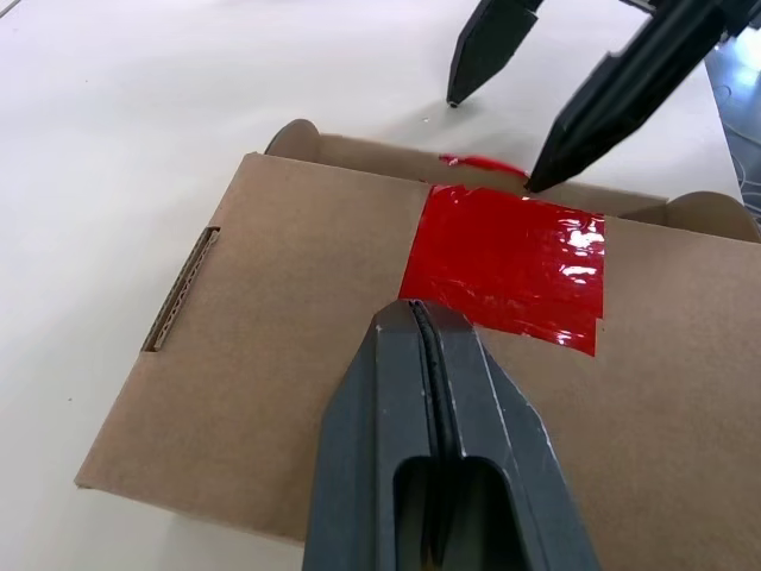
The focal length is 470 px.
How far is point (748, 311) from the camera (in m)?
0.108
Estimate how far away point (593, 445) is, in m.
0.094
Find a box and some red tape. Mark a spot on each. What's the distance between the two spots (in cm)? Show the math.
Box: at (209, 431), depth ≈ 9.4 cm
Red tape: at (508, 261), depth ≈ 11.8 cm
Difference in the image plane ≈ 7.6 cm
Depth difference = 11.8 - 9.4 = 2.4 cm
Straight-line distance = sqrt(difference in the image plane^2 + depth difference^2) = sqrt(7.6^2 + 2.4^2) = 8.0 cm
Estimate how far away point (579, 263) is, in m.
0.118
